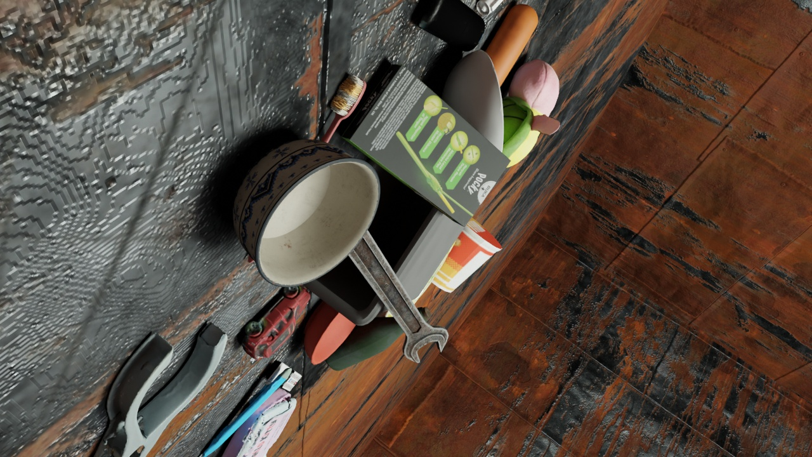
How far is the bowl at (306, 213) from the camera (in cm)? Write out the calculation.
Edge pixels: (232, 209), (377, 209)
Real size parallel to the image plane ~ 11.1 cm
Size in the image = 377 - 232 = 145 px
Focal length ~ 580 px
Distance from the camera = focal length * real size / size in the image = 580 * 11.1 / 145 = 44.4 cm
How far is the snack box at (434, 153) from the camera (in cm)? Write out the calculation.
Edge pixels: (366, 92), (493, 187)
Real size parallel to the image plane ~ 14.9 cm
Size in the image = sqrt((493 - 366)**2 + (187 - 92)**2) = 159 px
Distance from the camera = focal length * real size / size in the image = 580 * 14.9 / 159 = 54.4 cm
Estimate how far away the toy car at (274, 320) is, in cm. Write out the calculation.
Edge pixels: (246, 353), (309, 292)
Real size parallel to the image plane ~ 9.4 cm
Size in the image = sqrt((309 - 246)**2 + (353 - 292)**2) = 88 px
Distance from the camera = focal length * real size / size in the image = 580 * 9.4 / 88 = 62.0 cm
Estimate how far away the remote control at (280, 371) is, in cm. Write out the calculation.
Edge pixels: (283, 362), (268, 383)
Real size parallel to the image plane ~ 3.6 cm
Size in the image = sqrt((283 - 268)**2 + (383 - 362)**2) = 26 px
Distance from the camera = focal length * real size / size in the image = 580 * 3.6 / 26 = 80.3 cm
